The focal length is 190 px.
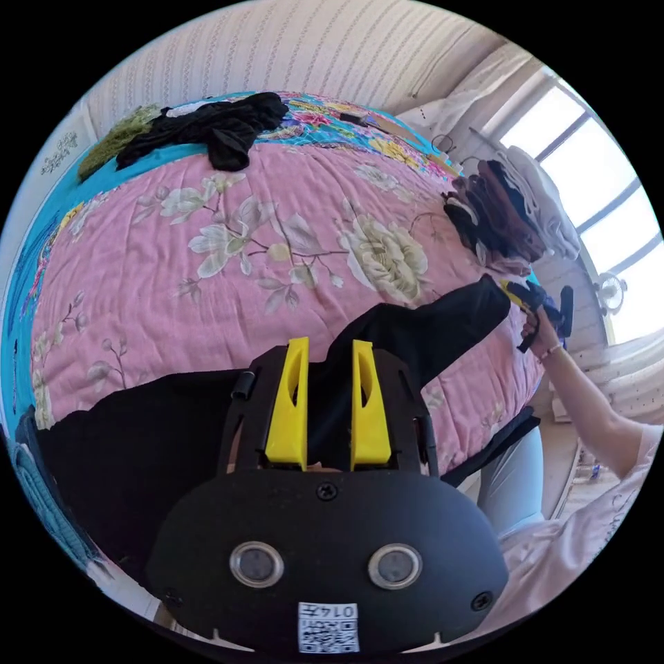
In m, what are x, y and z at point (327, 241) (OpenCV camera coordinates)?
(-0.015, -0.178, 0.329)

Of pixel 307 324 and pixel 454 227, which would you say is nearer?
pixel 307 324

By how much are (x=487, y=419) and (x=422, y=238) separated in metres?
0.448

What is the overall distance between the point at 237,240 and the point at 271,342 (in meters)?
0.184

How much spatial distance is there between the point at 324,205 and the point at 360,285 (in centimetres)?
19.7

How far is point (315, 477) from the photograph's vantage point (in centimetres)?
5.0

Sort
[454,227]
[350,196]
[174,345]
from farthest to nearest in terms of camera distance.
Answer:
[454,227], [350,196], [174,345]

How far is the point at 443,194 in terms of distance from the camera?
53.8cm

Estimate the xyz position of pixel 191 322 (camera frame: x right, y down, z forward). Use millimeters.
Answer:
(-193, -21, 218)

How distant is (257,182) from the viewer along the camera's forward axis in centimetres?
31.3

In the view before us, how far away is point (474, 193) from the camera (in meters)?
0.431

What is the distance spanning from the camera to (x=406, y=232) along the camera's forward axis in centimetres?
39.9

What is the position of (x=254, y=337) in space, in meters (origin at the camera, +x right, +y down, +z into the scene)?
(-0.107, -0.002, 0.246)

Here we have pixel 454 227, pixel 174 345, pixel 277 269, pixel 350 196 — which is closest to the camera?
pixel 174 345

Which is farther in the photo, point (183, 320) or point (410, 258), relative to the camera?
point (410, 258)

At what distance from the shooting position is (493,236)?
16.71 inches

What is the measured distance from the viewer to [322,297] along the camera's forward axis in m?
0.298

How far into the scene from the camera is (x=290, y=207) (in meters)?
0.321

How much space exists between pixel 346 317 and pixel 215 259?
22.6 centimetres

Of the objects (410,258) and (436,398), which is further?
(410,258)

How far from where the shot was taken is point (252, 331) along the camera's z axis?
247 millimetres

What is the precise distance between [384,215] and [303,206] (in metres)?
0.192

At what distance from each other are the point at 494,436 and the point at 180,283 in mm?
684
